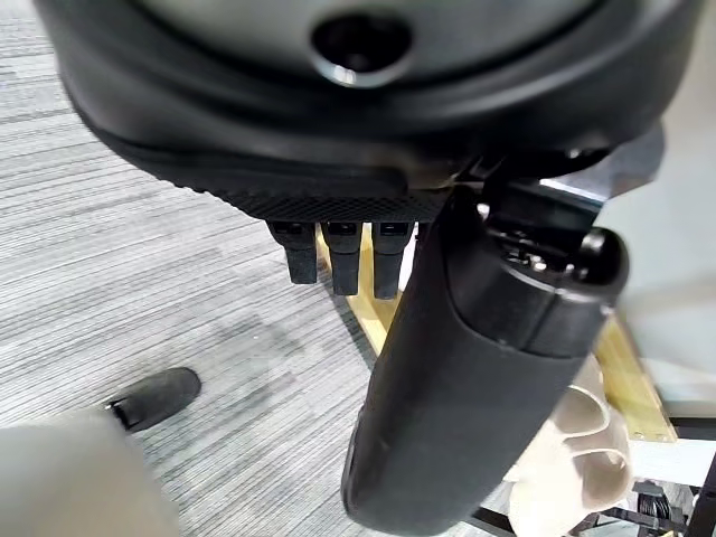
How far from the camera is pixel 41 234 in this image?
492 mm

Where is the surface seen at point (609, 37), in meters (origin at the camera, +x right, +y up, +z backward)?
(0.028, 0.029, -0.040)

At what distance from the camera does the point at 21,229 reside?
0.483 meters

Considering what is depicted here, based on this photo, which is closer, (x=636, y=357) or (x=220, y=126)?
(x=220, y=126)

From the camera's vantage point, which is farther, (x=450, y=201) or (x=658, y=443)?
(x=658, y=443)

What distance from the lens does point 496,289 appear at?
0.172 ft

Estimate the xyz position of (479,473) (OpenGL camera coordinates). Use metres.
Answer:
(0.022, -0.040, -0.071)

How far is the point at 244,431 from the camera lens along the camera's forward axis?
0.553m

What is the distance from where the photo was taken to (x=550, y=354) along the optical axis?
2.17 inches

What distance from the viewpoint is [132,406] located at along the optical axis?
0.470 m

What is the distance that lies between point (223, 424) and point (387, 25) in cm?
61.3

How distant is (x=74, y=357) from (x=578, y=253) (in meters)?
0.634

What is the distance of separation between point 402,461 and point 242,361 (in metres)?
0.554

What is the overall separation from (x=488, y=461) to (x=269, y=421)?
0.576m

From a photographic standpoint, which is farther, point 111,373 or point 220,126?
point 111,373

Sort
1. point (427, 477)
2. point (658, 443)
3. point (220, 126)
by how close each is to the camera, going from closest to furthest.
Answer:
point (220, 126)
point (427, 477)
point (658, 443)

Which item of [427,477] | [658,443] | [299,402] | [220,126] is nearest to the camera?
[220,126]

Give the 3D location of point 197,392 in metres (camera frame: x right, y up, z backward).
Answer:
(-0.274, -0.169, -0.526)

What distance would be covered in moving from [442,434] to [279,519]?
0.621 metres

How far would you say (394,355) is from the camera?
70 mm

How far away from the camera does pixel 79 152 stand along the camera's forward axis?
533mm

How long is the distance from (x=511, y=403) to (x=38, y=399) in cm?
63.7

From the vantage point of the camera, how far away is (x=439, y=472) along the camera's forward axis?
73 millimetres
